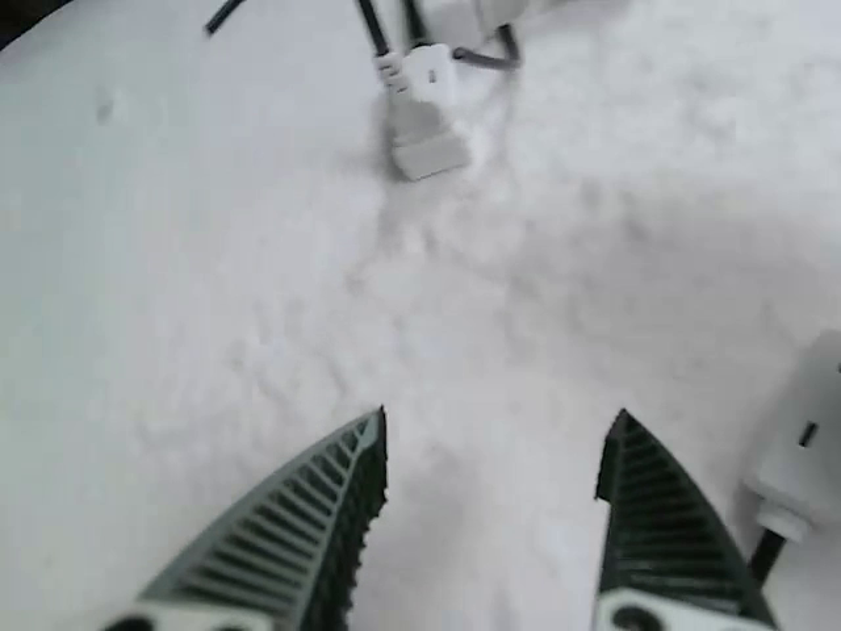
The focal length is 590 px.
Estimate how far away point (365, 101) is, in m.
0.27
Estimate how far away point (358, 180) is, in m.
0.26
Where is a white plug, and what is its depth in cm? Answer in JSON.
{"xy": [427, 138], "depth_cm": 22.7}
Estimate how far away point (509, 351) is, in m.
0.21
